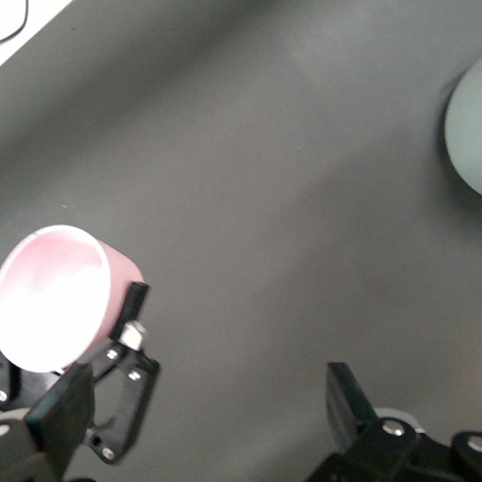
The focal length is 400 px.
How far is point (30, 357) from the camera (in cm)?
21.9
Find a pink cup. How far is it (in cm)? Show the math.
Location: (63, 282)
Edges: (1, 266), (107, 334)
Apparent size = sqrt((107 - 1)^2 + (334 - 266)^2) = 126 px
Actual size ≈ 7.4 cm
Depth = focal length * actual size / apparent size = 400 * 7.4 / 126 = 23.5 cm
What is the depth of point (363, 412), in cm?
11.5
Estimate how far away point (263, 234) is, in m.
0.666
